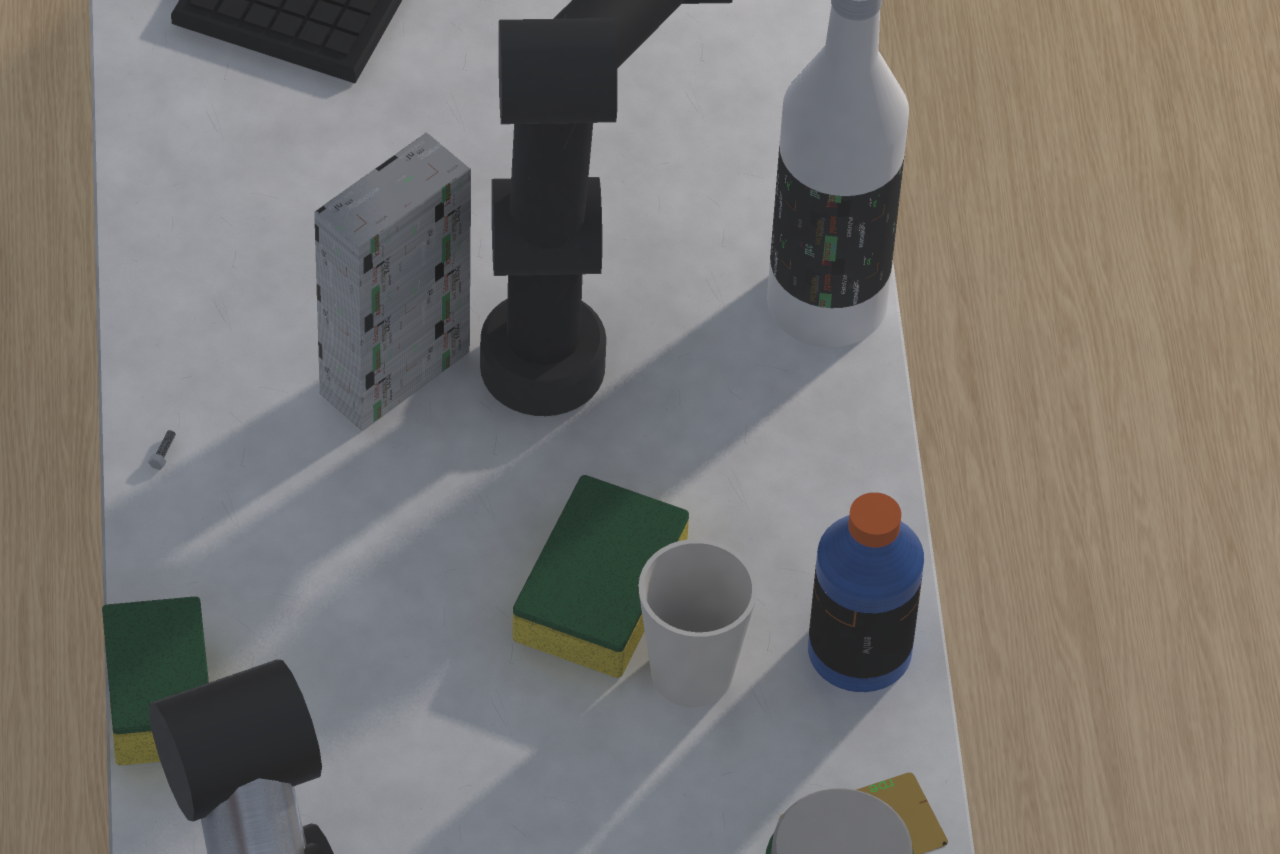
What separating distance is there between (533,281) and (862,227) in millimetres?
204

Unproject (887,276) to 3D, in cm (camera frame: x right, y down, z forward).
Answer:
(15.3, -9.3, 325.6)

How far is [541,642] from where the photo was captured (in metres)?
3.13

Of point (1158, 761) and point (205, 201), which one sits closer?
point (205, 201)

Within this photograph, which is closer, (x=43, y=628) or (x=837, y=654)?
(x=837, y=654)

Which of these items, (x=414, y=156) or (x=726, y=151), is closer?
(x=414, y=156)

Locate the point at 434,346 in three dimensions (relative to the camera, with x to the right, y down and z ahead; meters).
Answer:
(-0.126, -0.049, 3.228)

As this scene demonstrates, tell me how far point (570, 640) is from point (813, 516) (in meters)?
0.19

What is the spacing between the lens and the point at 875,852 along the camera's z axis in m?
2.90

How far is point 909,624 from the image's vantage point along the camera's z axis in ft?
10.14

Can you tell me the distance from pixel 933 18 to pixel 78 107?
0.75 metres

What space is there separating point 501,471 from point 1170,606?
117.8cm

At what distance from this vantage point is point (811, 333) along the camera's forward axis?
3270 mm

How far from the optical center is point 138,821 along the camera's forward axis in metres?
3.06

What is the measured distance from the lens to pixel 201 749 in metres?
2.77

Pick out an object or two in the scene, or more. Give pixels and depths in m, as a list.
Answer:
- bottle [838, 186]: 3.151 m
- sponge [149, 666]: 3.073 m

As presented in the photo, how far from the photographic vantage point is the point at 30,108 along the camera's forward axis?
178.80 inches

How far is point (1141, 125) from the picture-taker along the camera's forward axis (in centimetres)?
456.9
